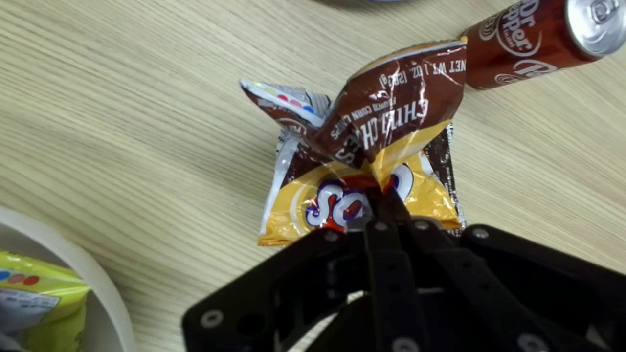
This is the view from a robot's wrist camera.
The distance from the camera to the surface at [479, 132] comes out to 32.2 centimeters.
Between the surface at [458, 253] and the surface at [188, 103], the lens is nearest to the surface at [458, 253].
Measured from the camera, the surface at [588, 121] is 36.0 centimeters away.
In this image, the depth of the surface at [194, 116] is roughly 25.1 centimeters.
In camera coordinates, the surface at [73, 195] has a depth of 23.3 centimeters.
